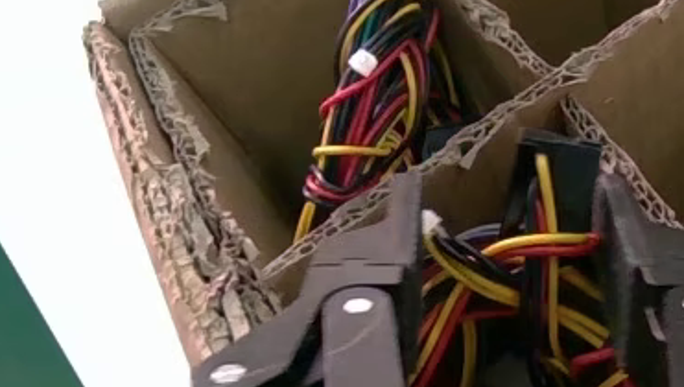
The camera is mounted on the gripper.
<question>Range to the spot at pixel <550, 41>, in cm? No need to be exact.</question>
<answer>31</answer>
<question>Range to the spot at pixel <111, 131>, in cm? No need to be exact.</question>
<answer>23</answer>
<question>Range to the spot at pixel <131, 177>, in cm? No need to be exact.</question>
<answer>21</answer>
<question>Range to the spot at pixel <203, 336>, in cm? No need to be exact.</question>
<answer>17</answer>
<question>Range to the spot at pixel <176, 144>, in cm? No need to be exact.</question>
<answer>22</answer>
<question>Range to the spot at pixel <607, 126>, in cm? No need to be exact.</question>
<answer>20</answer>
